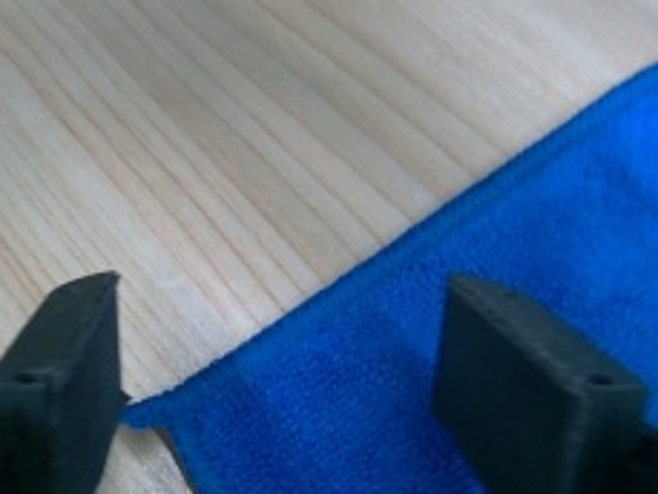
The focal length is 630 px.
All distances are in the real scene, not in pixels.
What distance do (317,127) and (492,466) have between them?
0.295 feet

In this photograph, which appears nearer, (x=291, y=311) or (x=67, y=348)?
(x=67, y=348)

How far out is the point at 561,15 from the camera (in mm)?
181

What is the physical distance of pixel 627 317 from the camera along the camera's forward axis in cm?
13.2

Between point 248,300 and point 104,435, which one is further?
point 248,300

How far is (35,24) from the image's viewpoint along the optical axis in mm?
158

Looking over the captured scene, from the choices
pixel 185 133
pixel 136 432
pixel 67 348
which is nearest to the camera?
pixel 67 348

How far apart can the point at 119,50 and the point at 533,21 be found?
0.109 meters

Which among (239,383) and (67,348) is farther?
(239,383)

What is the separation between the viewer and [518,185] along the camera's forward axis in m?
0.147

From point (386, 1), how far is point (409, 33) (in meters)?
0.014

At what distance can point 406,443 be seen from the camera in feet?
0.369

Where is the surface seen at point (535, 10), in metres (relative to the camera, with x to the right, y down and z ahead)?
(0.054, -0.063, 0.182)

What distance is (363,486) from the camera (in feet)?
0.351

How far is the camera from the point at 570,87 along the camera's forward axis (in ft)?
0.547

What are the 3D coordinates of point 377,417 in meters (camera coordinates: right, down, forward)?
(0.008, 0.031, 0.114)

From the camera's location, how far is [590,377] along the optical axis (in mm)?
73

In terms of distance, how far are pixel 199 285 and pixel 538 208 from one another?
0.075 metres

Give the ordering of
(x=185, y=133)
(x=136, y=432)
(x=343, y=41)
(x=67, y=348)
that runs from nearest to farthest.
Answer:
(x=67, y=348) → (x=136, y=432) → (x=185, y=133) → (x=343, y=41)

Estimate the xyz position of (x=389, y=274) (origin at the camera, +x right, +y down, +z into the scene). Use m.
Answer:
(0.012, 0.006, 0.131)

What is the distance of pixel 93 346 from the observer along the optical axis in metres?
0.076

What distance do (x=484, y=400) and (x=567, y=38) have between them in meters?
0.124

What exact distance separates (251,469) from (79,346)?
0.046 metres
